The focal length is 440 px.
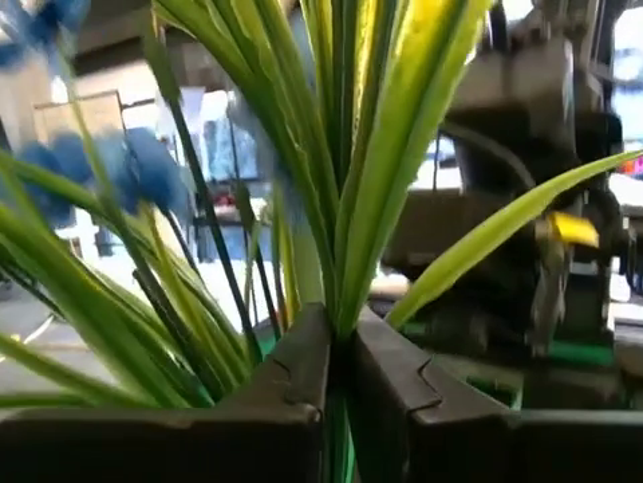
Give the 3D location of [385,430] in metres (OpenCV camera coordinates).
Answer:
(0.010, 0.030, 0.069)

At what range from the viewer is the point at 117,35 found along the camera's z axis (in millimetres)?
3749

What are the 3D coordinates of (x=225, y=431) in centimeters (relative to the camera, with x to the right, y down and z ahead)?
(-0.8, 1.6, 3.6)

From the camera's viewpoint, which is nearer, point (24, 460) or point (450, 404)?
point (24, 460)

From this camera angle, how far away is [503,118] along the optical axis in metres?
0.213

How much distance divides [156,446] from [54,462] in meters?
0.010

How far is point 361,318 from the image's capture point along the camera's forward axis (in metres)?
0.093

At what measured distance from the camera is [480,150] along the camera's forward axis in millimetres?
220

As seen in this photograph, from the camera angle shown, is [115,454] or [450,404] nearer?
[115,454]

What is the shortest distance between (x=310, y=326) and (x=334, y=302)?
0.039 ft

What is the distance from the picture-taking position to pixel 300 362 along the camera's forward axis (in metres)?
0.072

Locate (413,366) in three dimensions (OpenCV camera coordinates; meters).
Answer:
(0.015, 0.020, 0.071)

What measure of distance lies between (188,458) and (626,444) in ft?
0.116

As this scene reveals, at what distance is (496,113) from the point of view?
0.214 metres

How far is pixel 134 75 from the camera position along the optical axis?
373.4 centimetres

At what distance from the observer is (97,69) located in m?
3.753

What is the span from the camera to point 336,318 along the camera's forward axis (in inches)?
3.59

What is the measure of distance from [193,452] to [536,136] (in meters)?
0.220
